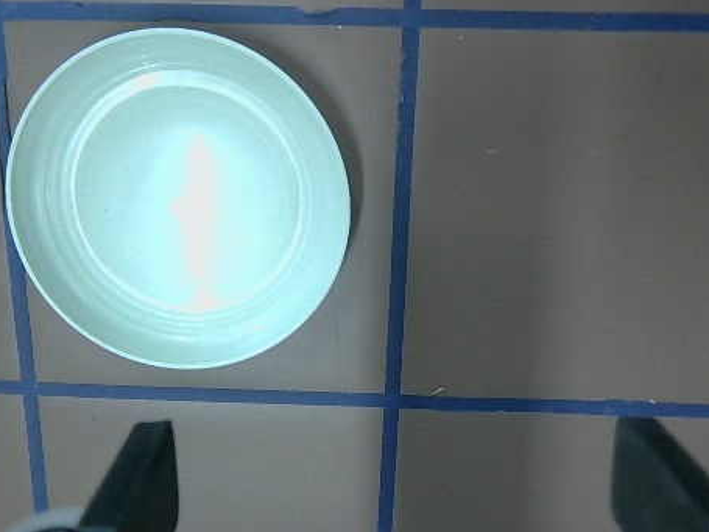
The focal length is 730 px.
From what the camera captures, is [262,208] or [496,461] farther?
[496,461]

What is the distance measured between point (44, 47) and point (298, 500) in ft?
1.07

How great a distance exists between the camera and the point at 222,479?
49.1cm

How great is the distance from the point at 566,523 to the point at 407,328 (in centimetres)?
17.8

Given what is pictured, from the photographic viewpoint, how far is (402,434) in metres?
0.48

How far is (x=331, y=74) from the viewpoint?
1.361 feet

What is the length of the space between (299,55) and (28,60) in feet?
0.51

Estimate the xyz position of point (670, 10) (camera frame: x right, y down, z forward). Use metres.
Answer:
(0.174, -0.141, 0.403)

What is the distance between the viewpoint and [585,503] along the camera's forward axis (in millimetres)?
492

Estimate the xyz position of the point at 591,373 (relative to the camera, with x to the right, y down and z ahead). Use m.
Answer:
(0.150, 0.068, 0.465)

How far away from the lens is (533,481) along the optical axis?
487 mm

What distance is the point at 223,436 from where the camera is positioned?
482mm

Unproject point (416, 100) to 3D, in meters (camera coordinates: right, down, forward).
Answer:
(0.036, -0.095, 0.418)

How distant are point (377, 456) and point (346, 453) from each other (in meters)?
0.02

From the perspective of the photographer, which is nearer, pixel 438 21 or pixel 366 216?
pixel 438 21

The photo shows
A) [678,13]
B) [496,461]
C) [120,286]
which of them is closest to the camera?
[678,13]

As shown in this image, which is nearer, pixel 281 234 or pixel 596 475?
pixel 281 234

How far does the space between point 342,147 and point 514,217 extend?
11.1 cm

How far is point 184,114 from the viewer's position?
415mm

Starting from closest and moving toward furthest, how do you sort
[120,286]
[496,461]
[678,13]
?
[678,13] < [120,286] < [496,461]

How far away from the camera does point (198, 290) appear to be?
0.44 m

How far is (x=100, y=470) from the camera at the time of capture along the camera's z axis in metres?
0.49

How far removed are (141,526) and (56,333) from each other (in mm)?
376
